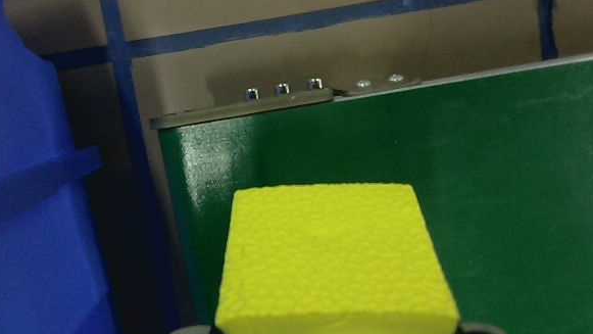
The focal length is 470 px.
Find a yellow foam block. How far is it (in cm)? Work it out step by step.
Pixel: (335, 288)
Endpoints: (223, 279), (444, 279)
Apparent span = 444 - 223 = 221 px
Physical span: about 5.7 cm
Depth = focal length * physical span / apparent span = 470 * 5.7 / 221 = 12.1 cm
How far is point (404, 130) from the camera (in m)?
0.204
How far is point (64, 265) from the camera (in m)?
0.223
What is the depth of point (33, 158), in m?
0.216
